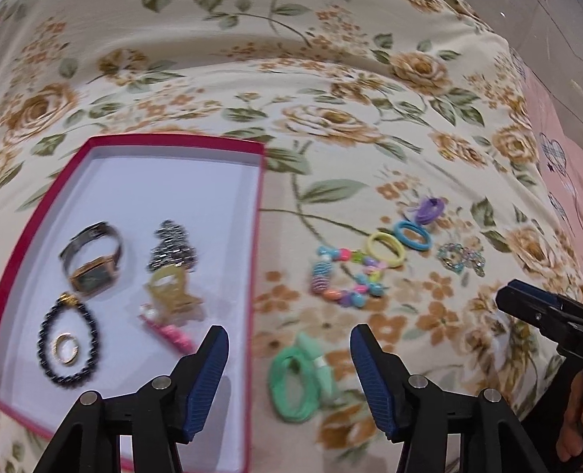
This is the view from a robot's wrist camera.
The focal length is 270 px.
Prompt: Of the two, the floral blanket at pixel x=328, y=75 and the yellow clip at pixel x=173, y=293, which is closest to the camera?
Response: yellow clip

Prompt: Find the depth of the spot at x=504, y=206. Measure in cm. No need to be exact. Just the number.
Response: 34

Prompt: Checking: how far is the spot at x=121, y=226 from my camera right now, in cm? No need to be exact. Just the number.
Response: 20

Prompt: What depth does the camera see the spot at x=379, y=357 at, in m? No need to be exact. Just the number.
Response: 0.09

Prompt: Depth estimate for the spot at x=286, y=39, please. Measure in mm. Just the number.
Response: 447

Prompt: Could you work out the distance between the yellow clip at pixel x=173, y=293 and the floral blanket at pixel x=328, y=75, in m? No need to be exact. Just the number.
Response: 0.53

